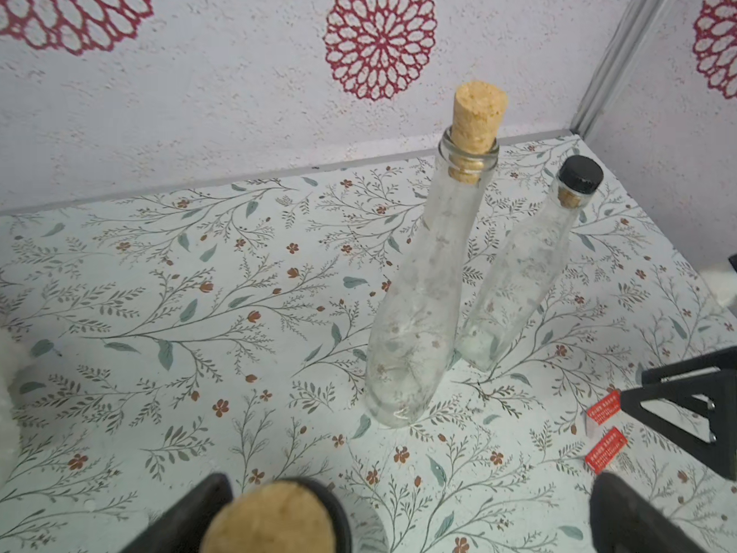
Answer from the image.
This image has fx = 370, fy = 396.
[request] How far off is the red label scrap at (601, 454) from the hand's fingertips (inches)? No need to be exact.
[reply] About 16 inches straight-line.
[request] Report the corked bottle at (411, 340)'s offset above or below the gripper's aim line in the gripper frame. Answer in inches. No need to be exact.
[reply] The up/down move of the end effector in its own frame that lines it up with the corked bottle at (411, 340) is 3 inches down.
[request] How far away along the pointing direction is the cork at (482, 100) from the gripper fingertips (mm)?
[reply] 107 millimetres more.
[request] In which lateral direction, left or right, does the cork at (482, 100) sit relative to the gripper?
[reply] It's right for the cork at (482, 100).
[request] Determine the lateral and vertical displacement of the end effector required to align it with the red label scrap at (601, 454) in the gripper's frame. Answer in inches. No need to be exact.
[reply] It's 8 inches right and 10 inches down in the gripper's frame.
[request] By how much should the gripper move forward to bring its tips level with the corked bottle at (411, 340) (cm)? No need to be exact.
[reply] 16 centimetres more.
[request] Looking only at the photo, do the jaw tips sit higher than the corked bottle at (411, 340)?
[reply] No.
